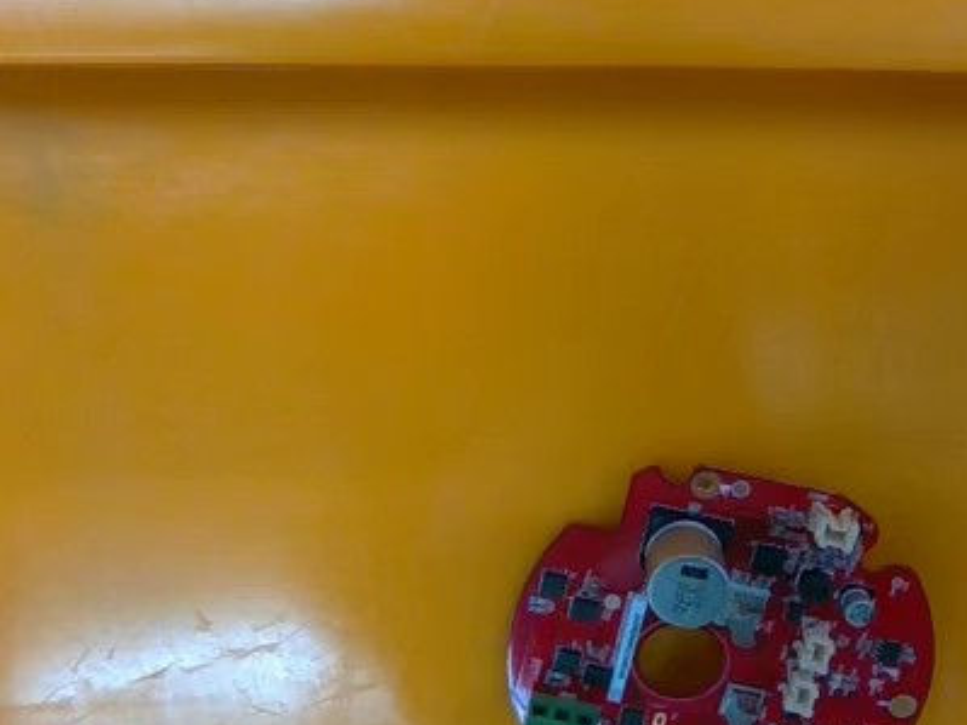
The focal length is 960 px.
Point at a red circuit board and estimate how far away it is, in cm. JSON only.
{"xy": [587, 617], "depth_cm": 20.2}
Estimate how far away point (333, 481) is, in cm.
19.3
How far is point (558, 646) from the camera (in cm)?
20.5
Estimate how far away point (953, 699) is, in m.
0.229
